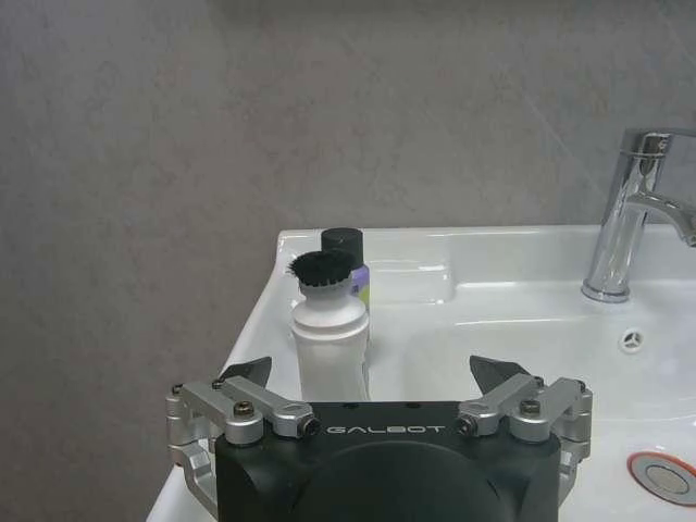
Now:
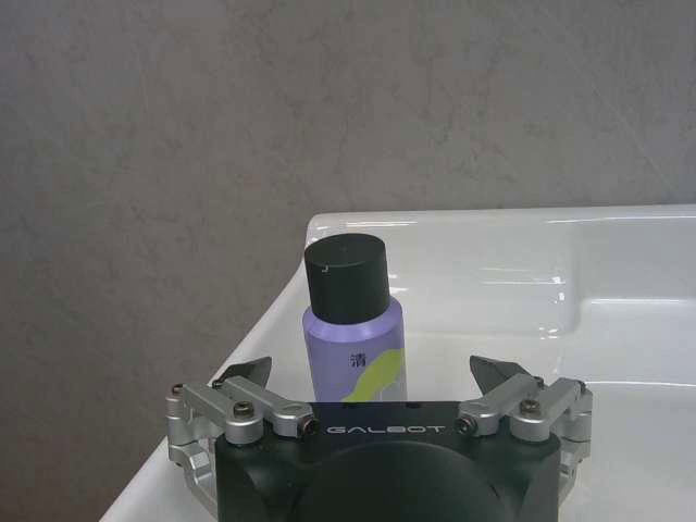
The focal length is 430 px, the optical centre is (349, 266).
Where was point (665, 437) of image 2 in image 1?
[501, 350]
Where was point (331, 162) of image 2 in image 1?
[294, 195]
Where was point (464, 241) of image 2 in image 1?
[385, 248]
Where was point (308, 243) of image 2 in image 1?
[278, 251]
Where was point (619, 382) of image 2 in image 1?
[477, 323]
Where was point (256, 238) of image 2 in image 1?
[231, 249]
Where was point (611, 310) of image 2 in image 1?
[473, 289]
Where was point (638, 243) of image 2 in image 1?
[486, 248]
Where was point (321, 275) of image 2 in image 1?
[334, 246]
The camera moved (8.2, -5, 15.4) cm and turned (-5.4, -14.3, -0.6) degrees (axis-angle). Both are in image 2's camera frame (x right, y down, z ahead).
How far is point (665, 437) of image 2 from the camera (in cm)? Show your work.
In image 1: (501, 350)
Lens distortion: small
Corrected for the turn = (501, 350) rotated by (5.4, 14.3, 0.6) degrees = (632, 319)
Parallax in y = 319 - 437 = -118 px
Pixels from centre = 319 - 266 = 53 px
Depth = (focal length * move down - pixels from centre * move ahead) / parallax = (430 * (-5) - 53 * 15.4) / (-118) = (-2150 - 816.2) / (-118) = -2966.2 / (-118) = 25.1 cm
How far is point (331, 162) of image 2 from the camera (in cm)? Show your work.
In image 1: (294, 195)
Lens distortion: small
Corrected for the turn = (294, 195) rotated by (5.4, 14.3, 0.6) degrees = (403, 152)
Parallax in x = 403 - 331 = 72 px
Pixels from centre = 403 - 349 = 54 px
Depth = (focal length * move right - pixels from centre * move ahead) / parallax = (430 * 8.2 - 54 * 15.4) / 72 = (3526 - 831.6) / 72 = 2694.4 / 72 = 37.4 cm
